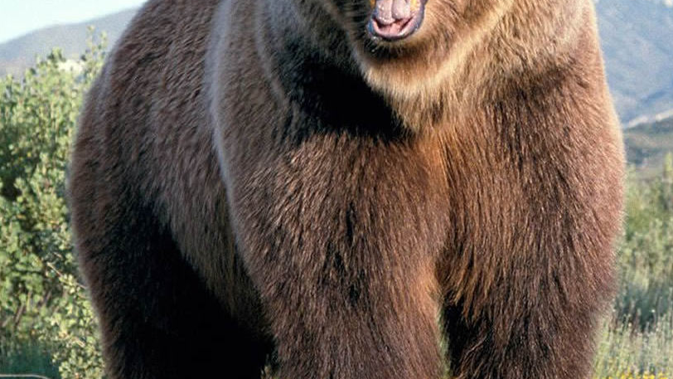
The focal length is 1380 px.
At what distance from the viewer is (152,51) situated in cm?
700

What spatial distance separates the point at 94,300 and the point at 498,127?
276 cm

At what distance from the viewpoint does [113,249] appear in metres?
6.89

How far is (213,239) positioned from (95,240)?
3.61 ft

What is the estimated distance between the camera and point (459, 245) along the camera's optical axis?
5.23 m

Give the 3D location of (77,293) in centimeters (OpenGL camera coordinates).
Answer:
(-228, -92, -1257)

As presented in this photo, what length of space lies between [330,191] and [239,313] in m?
1.37

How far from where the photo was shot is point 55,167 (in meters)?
13.6

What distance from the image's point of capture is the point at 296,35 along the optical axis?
515 cm

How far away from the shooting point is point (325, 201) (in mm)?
5099

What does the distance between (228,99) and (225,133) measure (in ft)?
0.46

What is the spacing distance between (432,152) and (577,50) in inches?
28.4

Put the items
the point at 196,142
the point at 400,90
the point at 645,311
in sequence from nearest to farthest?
the point at 400,90 → the point at 196,142 → the point at 645,311

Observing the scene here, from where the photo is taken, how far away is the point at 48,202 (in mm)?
13353

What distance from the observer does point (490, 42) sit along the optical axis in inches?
194

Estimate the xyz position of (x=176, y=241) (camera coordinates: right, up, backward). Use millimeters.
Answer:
(-745, -242, -6575)

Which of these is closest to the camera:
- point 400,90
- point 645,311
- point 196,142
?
point 400,90

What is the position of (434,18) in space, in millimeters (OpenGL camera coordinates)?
(344, 600, -4808)

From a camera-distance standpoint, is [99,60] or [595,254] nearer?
[595,254]

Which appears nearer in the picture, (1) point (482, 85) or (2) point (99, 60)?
(1) point (482, 85)

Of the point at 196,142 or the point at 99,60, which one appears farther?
the point at 99,60

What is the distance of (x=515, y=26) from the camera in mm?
4947

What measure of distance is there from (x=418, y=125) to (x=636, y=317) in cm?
764
